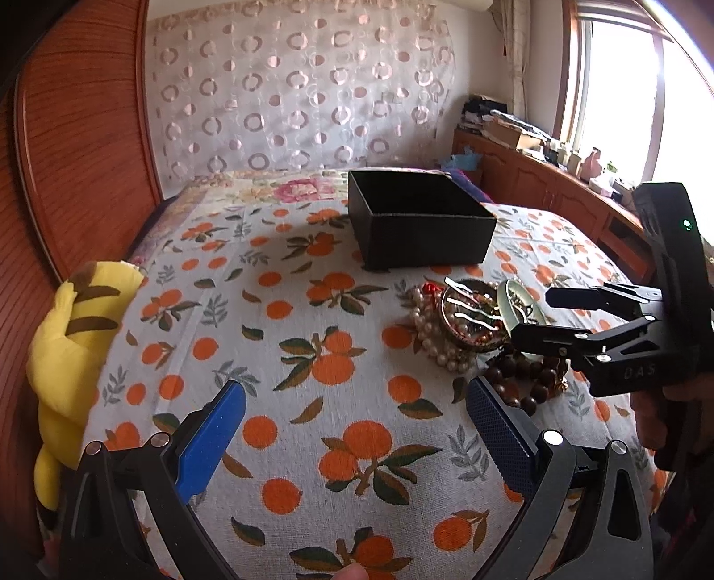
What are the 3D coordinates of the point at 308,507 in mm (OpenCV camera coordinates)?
(-25, 110, 106)

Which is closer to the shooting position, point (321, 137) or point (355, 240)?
point (355, 240)

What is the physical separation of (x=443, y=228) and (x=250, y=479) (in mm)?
237

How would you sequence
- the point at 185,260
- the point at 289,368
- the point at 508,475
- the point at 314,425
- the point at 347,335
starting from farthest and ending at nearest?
the point at 185,260
the point at 347,335
the point at 289,368
the point at 314,425
the point at 508,475

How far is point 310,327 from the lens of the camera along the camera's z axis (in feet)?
0.66

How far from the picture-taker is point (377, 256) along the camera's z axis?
0.24 meters

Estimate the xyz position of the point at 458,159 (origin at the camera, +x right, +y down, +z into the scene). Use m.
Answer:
(0.714, -0.928, 1.692)

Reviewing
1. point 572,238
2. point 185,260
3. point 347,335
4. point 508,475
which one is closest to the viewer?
point 508,475

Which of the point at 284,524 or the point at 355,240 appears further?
the point at 355,240

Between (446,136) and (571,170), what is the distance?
1.09 m

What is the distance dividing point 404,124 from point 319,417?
2.23 m

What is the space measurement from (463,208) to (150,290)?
1.156ft

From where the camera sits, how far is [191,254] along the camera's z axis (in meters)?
0.27

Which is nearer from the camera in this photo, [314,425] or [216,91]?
[314,425]

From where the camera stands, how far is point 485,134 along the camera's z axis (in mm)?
1668

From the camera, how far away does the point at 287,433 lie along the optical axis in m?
0.14

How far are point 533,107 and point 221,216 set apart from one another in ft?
7.64

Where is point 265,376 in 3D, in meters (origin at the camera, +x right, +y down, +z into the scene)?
(-0.060, 0.056, 0.166)

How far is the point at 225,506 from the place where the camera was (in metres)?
0.10

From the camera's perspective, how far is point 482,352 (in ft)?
0.58

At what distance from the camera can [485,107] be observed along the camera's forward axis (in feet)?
5.27

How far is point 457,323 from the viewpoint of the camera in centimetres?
19.1

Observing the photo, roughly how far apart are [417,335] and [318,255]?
0.13m
